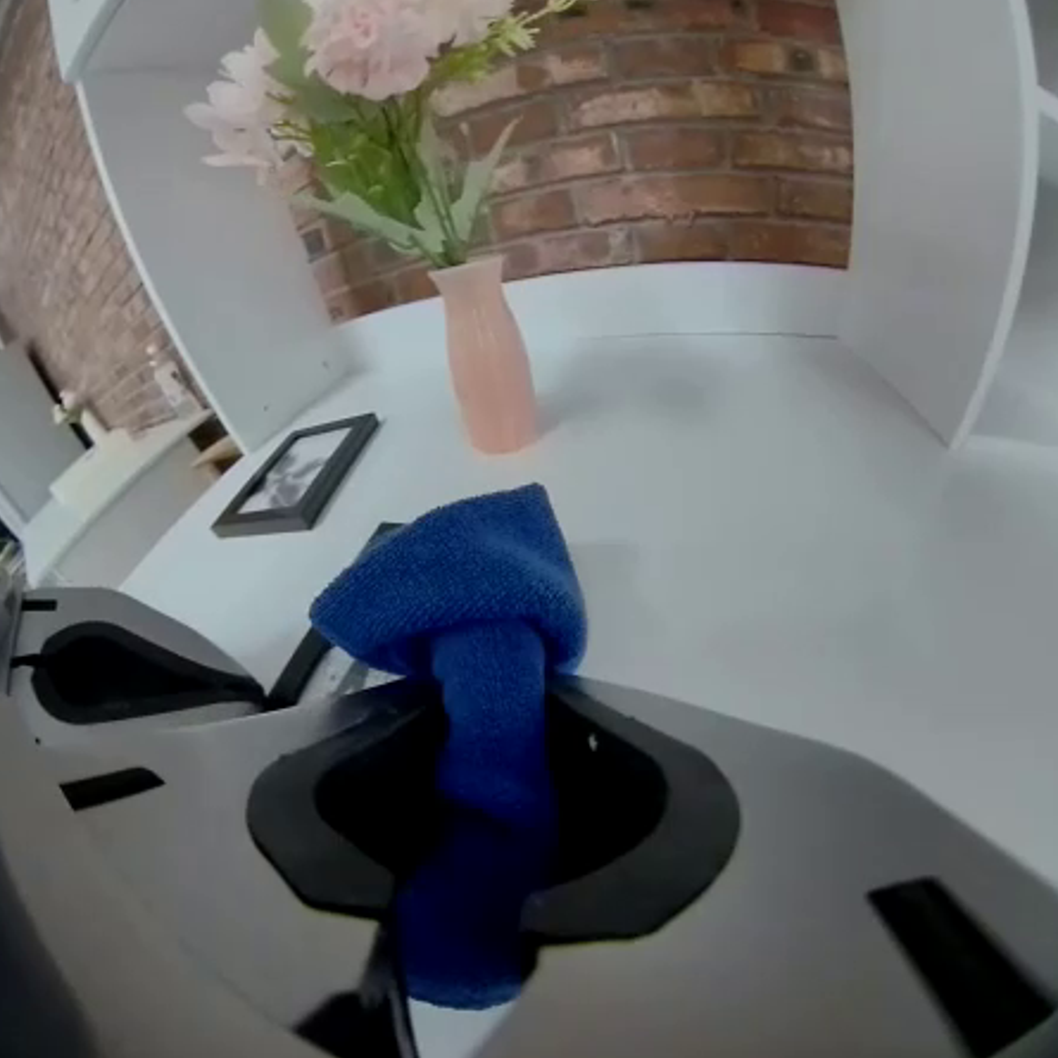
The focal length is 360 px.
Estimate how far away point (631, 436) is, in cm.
24.5
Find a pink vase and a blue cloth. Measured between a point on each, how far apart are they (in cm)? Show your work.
Pink vase: at (486, 350), depth ≈ 21.6 cm
Blue cloth: at (469, 600), depth ≈ 8.9 cm
Gap across the image ≈ 11.9 cm
Depth gap = 21.6 - 8.9 = 12.7 cm
Straight-line distance = √(gap across the image² + depth gap²) = √(11.9² + 12.7²) = 17.4 cm
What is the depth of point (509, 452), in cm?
26.2
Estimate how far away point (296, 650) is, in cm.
16.1
